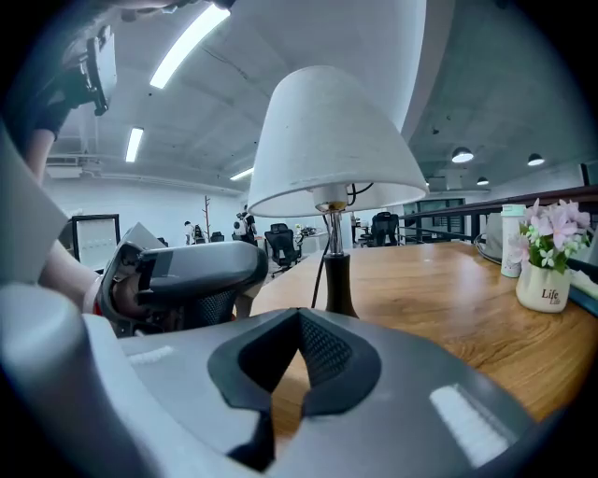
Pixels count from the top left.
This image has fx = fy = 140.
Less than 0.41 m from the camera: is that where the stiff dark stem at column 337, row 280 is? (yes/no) yes
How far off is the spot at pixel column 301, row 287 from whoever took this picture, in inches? approximately 16.5 in
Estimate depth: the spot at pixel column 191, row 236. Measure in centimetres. approximately 303.7 cm
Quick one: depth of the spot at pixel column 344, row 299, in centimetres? approximately 17.0 cm
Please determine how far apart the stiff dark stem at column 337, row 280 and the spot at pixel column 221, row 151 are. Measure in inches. approximately 199.2 in
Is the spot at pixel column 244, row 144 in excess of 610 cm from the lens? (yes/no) no
